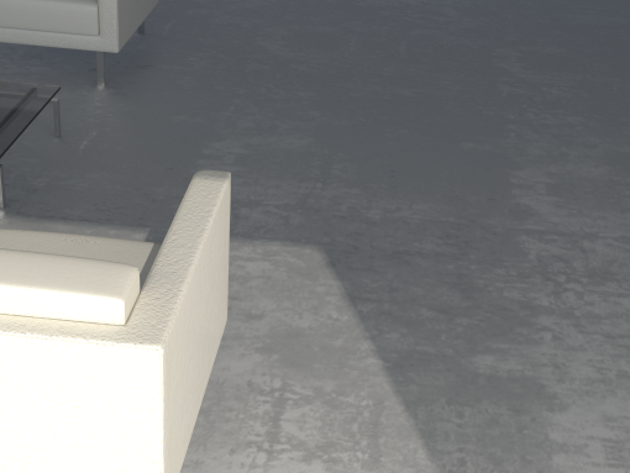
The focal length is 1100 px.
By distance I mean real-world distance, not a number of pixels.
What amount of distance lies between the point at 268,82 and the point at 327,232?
4.80 ft

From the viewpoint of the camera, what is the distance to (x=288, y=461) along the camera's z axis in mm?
2671

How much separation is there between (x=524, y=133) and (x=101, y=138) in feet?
5.76

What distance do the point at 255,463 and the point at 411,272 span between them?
1081mm

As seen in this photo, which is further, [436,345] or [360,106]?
[360,106]

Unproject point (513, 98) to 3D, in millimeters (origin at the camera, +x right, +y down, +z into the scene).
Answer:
(914, -637, 5026)

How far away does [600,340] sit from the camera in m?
3.24

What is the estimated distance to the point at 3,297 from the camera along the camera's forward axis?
2.08 meters

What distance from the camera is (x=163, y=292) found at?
7.22ft

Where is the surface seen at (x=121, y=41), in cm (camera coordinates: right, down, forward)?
(-84, -85, 478)

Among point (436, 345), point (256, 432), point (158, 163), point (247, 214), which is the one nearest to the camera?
point (256, 432)

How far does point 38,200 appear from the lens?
12.5ft

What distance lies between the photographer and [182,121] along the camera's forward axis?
453 cm

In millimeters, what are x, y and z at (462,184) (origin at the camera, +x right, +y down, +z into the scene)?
(562, -197, 4153)

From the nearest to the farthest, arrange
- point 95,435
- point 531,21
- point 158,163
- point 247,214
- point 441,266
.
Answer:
1. point 95,435
2. point 441,266
3. point 247,214
4. point 158,163
5. point 531,21

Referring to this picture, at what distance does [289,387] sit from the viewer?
2941mm

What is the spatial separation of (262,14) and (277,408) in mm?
3490

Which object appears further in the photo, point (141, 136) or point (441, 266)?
point (141, 136)

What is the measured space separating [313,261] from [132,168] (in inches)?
36.4

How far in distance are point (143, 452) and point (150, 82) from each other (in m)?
3.01

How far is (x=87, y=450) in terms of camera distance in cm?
215

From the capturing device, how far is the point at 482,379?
302cm

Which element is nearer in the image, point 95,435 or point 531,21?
point 95,435
